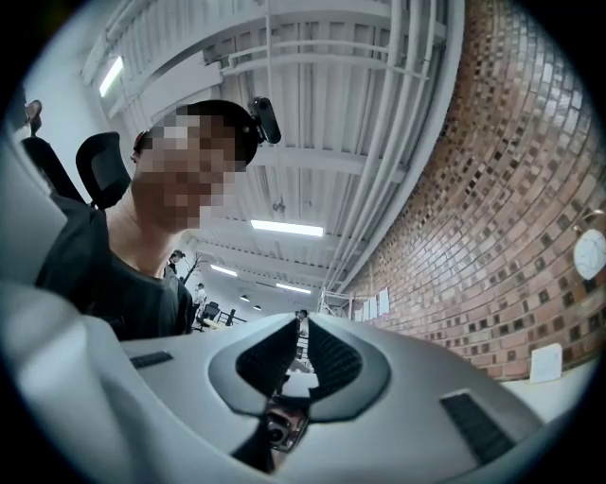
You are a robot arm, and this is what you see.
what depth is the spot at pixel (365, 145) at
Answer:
approximately 1.47 m
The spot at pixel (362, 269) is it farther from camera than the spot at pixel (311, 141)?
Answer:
yes
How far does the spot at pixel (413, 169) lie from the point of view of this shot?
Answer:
approximately 1.18 m
